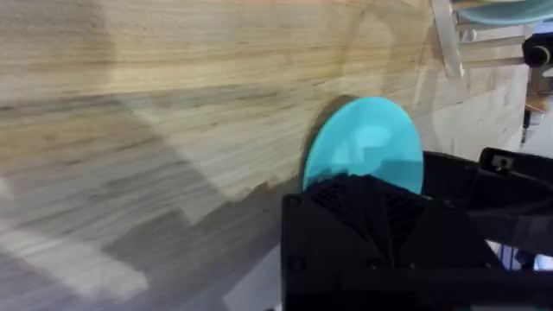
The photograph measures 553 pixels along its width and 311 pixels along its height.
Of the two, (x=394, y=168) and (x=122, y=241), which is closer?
(x=122, y=241)

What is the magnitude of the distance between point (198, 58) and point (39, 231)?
84 millimetres

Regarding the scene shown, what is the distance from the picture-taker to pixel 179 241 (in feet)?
0.443

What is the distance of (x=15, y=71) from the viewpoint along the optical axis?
0.090 meters

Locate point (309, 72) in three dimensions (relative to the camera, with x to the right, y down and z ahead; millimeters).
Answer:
(21, -51, 187)

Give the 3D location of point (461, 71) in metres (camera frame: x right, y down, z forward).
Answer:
(0.219, -0.102, 0.367)

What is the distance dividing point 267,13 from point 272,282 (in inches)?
5.80

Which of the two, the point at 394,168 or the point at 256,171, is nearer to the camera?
the point at 256,171

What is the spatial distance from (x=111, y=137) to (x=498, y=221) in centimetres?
27.6

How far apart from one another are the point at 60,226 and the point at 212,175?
61mm

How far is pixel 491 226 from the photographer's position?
0.822 feet

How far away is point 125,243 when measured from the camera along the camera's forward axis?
118 mm

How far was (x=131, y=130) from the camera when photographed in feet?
0.379

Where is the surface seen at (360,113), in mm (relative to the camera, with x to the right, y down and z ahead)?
(55, -29, 200)

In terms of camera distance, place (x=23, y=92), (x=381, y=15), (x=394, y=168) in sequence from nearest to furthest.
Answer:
(x=23, y=92) → (x=394, y=168) → (x=381, y=15)

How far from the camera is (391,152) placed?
212mm

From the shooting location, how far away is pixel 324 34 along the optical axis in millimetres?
193

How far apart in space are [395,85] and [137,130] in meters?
0.228

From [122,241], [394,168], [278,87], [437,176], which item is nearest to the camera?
[122,241]

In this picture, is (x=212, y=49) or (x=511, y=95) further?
(x=511, y=95)

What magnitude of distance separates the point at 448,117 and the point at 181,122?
1.227 feet

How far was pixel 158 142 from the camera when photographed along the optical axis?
0.405ft

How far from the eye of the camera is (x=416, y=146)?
0.721ft
